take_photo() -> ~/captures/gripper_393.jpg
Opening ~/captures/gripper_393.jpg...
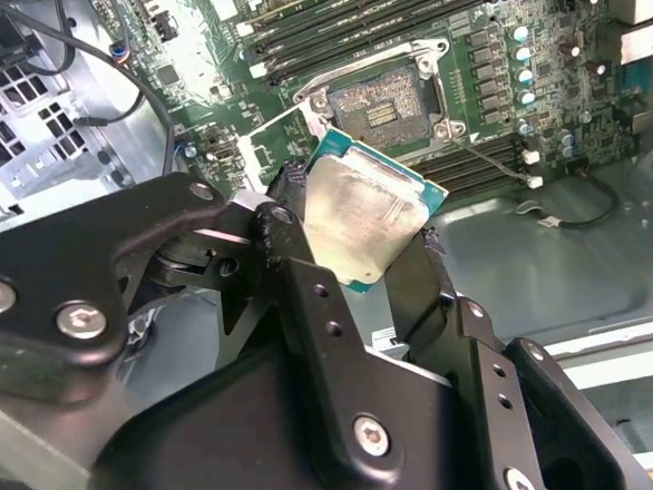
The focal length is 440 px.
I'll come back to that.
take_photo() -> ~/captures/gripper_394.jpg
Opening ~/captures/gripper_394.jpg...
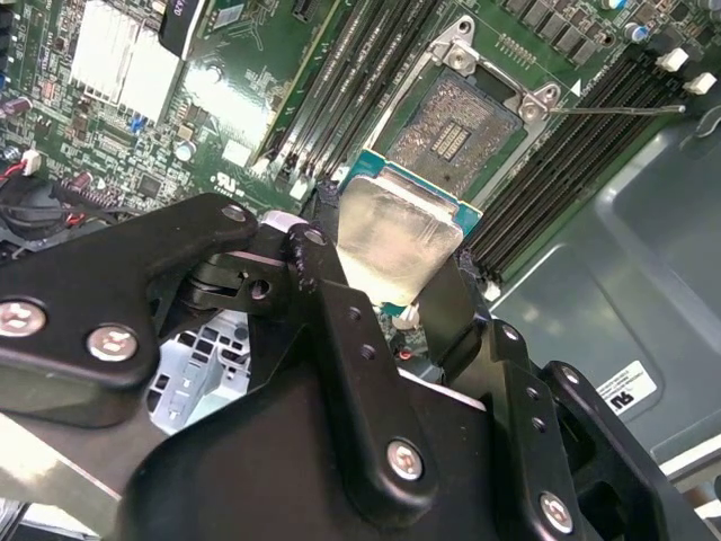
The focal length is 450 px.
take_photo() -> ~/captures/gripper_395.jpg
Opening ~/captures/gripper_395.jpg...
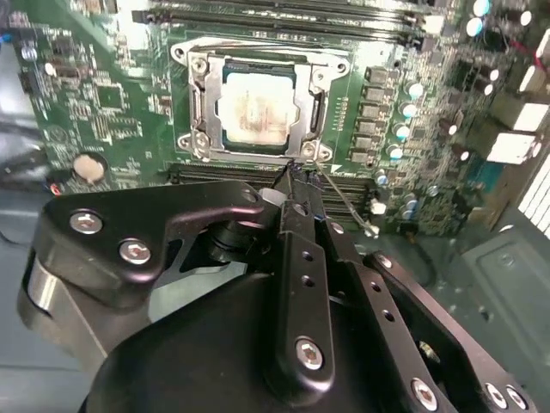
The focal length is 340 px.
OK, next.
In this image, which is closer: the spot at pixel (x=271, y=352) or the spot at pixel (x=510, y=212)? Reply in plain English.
The spot at pixel (x=271, y=352) is closest.
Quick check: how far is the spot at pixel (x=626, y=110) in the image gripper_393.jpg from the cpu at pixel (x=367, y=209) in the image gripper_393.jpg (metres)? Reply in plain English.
Just about 0.233 m.
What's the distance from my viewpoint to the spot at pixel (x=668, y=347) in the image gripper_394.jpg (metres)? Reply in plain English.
0.181 m.
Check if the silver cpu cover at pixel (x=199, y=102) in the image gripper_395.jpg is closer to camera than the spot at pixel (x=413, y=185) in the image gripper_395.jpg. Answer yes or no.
yes
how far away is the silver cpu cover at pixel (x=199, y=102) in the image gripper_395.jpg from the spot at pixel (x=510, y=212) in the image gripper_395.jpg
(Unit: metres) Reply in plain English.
Roughly 0.204 m.
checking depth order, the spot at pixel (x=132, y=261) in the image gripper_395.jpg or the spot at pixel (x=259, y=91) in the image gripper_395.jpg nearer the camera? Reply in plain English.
The spot at pixel (x=132, y=261) in the image gripper_395.jpg is in front.
